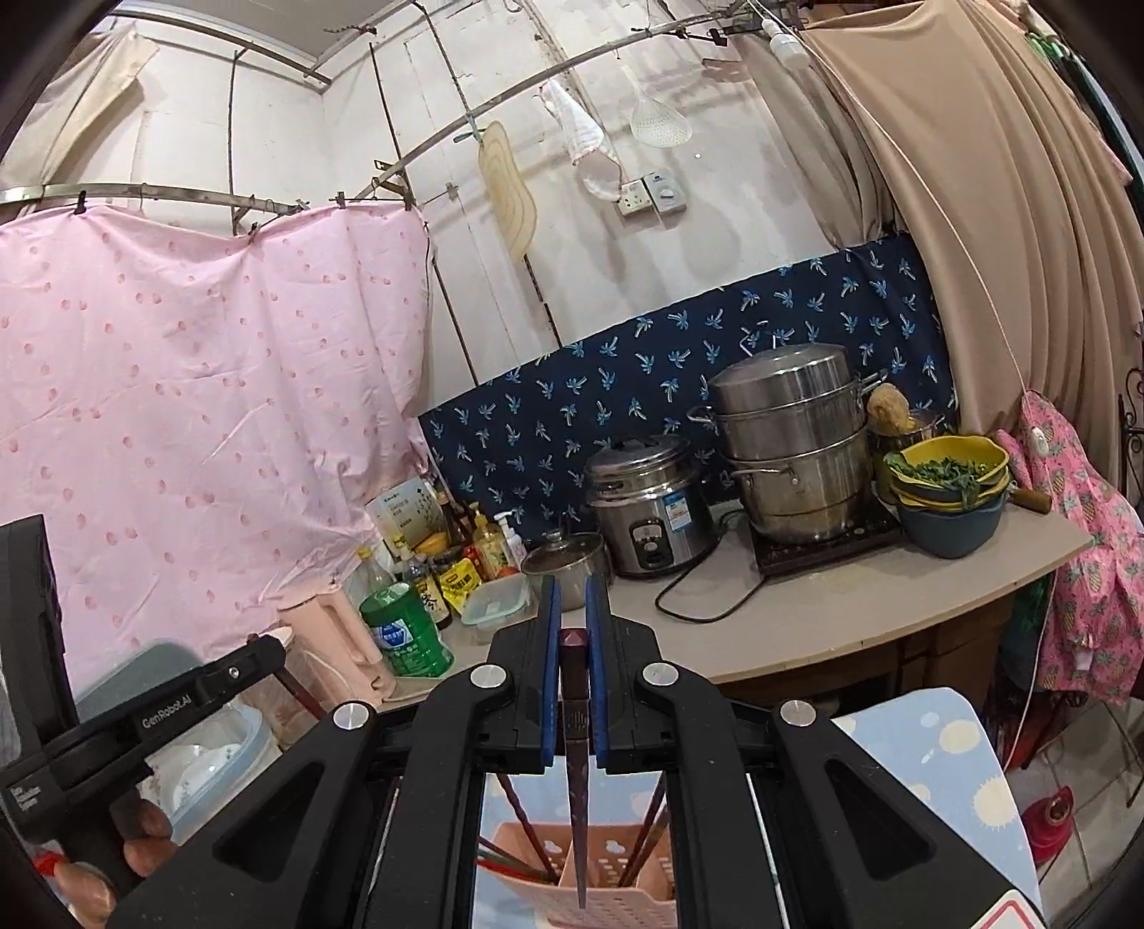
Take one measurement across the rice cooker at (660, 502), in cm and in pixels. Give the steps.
Physical span: about 21.5 cm
Edges: (598, 519), (701, 492)
Span in pixels = sqrt((701 - 598)^2 + (519 - 492)^2) = 106 px
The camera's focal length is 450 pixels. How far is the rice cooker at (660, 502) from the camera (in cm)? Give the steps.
Depth = focal length * physical span / span in pixels = 450 * 21.5 / 106 = 91.3 cm
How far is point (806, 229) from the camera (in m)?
0.92
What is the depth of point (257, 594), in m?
0.67
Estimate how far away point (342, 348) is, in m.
0.97
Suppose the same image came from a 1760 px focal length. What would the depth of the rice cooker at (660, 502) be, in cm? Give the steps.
Depth = focal length * physical span / span in pixels = 1760 * 21.5 / 106 = 357.0 cm
